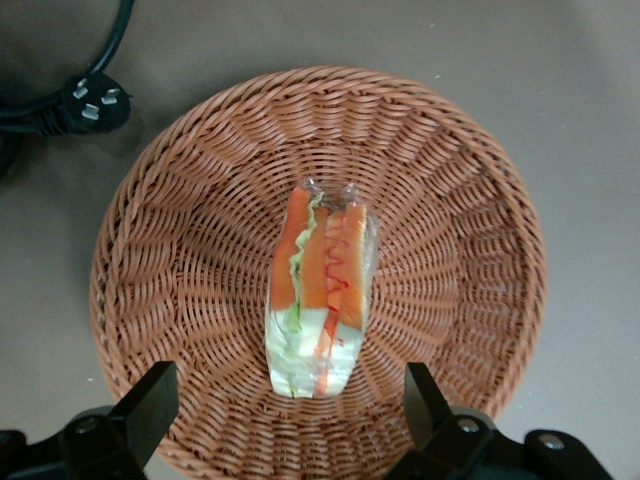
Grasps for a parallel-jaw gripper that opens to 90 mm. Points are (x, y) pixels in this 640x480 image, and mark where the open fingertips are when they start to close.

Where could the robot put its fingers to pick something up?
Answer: [[244, 321], [375, 319]]

